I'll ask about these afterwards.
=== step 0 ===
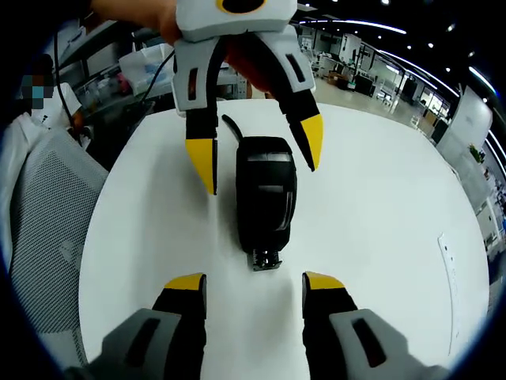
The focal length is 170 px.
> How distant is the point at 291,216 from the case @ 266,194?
Approximately 2.8 cm.
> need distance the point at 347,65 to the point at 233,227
Approximately 520.3 cm.
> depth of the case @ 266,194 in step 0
Approximately 11.3 cm.
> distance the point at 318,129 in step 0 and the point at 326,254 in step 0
Approximately 12.3 cm.
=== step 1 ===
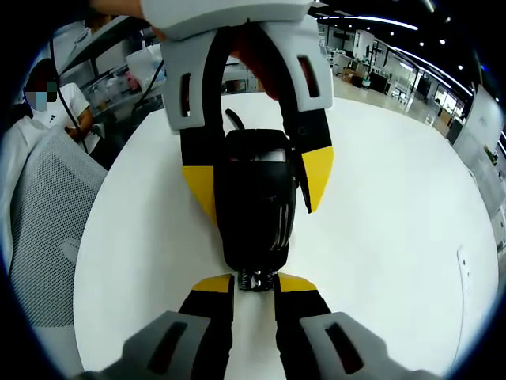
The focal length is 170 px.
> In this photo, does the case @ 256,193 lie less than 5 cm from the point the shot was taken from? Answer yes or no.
No.
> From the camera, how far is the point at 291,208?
Approximately 8.5 cm.
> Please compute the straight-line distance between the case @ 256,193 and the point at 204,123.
Approximately 4.9 cm.
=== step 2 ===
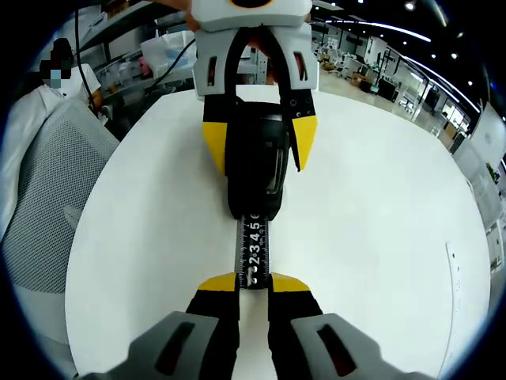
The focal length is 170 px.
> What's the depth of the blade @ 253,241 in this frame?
Approximately 12.7 cm.
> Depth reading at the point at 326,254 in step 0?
Approximately 15.9 cm.
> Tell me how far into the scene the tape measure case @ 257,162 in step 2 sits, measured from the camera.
Approximately 11.1 cm.
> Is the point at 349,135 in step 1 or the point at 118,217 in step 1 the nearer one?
The point at 118,217 in step 1.
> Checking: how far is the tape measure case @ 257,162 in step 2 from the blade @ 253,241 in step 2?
Approximately 6.0 cm.
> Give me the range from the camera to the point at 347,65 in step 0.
Approximately 300.2 cm.
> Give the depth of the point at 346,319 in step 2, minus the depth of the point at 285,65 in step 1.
3.2 cm.
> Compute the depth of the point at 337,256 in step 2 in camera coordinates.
Approximately 13.7 cm.
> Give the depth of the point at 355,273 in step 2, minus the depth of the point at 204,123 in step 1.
4.2 cm.
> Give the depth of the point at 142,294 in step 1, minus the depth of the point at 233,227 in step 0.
-6.5 cm.
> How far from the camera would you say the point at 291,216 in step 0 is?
Approximately 12.5 cm.
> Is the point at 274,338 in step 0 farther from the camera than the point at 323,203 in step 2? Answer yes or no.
No.
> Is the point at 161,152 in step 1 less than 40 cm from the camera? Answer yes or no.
Yes.
